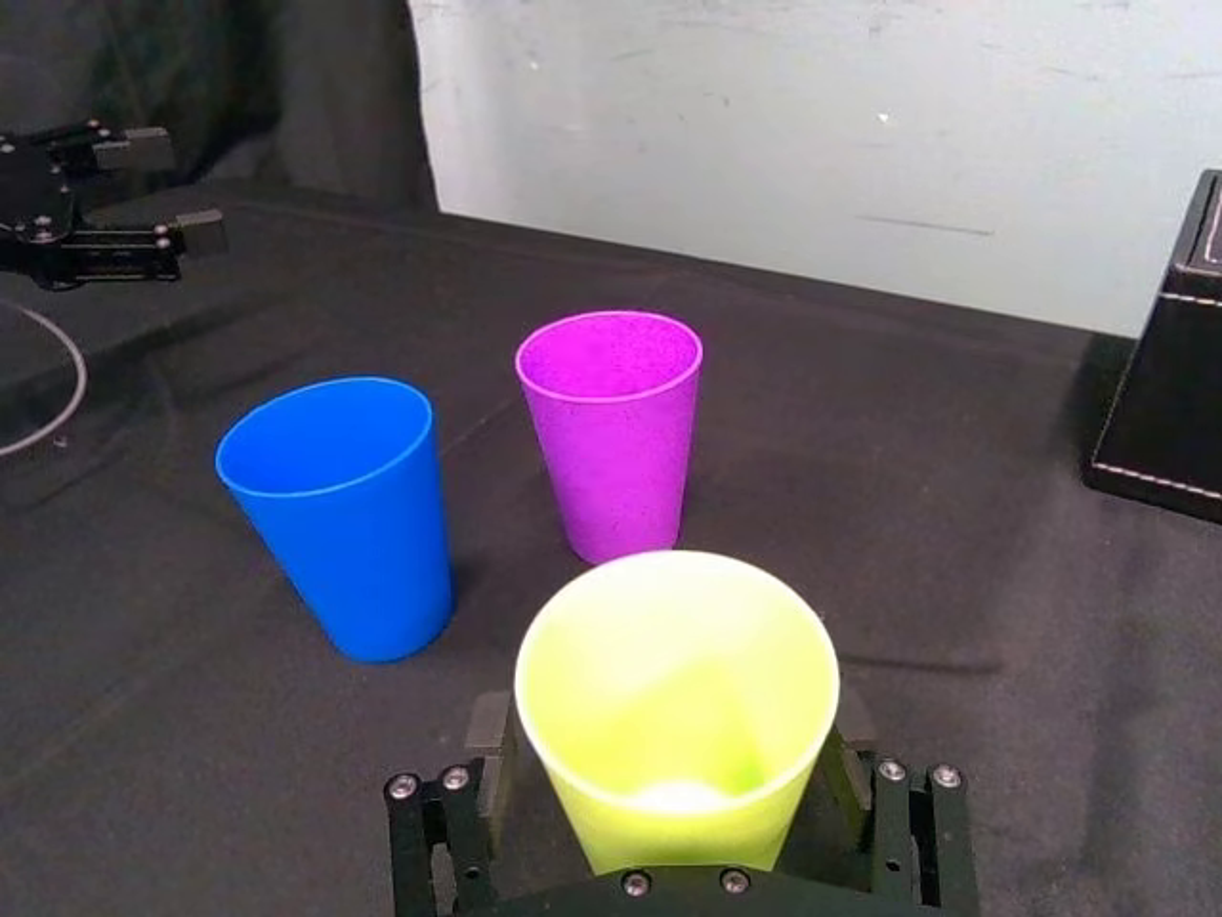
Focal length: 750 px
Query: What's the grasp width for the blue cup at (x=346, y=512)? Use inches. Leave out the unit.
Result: 2.2
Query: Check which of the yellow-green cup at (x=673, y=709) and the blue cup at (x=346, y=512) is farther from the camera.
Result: blue cup
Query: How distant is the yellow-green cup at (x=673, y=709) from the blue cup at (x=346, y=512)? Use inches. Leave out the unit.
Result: 4.1
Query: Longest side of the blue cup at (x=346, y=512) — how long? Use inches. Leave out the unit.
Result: 3.7
